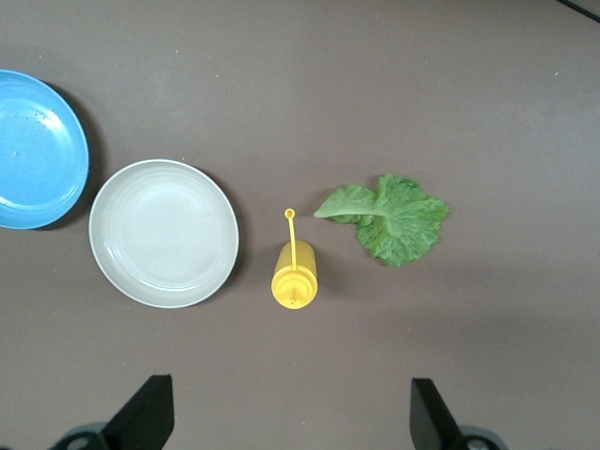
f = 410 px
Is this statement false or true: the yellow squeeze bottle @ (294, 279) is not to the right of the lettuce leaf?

True

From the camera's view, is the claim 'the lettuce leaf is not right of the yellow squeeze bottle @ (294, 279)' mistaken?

Yes

